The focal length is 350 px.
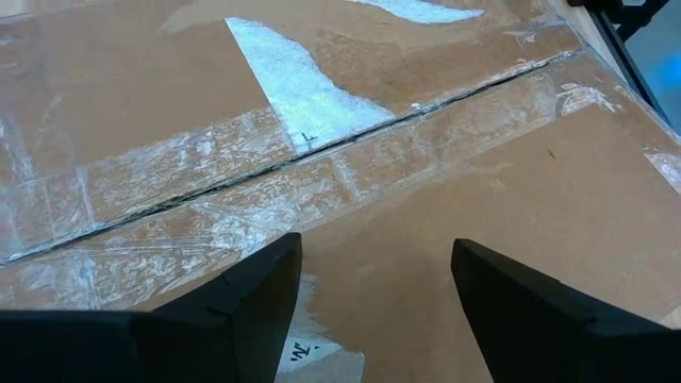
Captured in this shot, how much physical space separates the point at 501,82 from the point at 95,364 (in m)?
0.163

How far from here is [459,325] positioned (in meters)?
0.108

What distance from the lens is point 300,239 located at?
0.111 meters

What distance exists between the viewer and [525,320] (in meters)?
0.070

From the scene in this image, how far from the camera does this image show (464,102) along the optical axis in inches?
5.67

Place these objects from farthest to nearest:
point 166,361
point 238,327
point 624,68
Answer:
point 624,68 > point 238,327 > point 166,361

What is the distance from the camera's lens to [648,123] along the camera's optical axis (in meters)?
0.146

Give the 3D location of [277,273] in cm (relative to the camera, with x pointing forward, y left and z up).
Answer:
(8.2, 1.6, -1.9)

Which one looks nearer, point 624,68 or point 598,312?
point 598,312

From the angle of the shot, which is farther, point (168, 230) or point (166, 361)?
point (168, 230)

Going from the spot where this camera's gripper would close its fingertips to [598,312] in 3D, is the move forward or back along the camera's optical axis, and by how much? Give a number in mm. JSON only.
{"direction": "back", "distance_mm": 49}

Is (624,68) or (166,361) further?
(624,68)

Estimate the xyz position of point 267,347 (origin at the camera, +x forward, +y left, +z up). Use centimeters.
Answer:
(7.8, 1.7, -3.4)

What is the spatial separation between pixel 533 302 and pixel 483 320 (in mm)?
22

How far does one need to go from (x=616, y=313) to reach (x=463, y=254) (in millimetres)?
39

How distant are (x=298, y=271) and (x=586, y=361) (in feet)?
0.238

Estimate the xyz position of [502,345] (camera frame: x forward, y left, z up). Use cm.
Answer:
(7.8, -3.6, -3.4)

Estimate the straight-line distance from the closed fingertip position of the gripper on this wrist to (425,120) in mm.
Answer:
62

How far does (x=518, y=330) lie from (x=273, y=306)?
0.176 ft

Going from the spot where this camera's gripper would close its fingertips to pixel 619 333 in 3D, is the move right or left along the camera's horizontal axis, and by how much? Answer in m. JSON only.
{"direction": "right", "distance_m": 0.031}

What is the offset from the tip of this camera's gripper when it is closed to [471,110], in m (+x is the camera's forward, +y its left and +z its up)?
(0.033, -0.043, 0.054)

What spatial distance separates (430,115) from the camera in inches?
5.53

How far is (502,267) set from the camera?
3.17 inches

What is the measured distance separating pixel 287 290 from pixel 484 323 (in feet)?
0.166

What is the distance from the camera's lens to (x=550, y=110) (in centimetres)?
14.6

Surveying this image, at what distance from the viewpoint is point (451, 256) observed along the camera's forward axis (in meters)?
0.111

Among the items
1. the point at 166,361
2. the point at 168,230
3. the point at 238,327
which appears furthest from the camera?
the point at 168,230
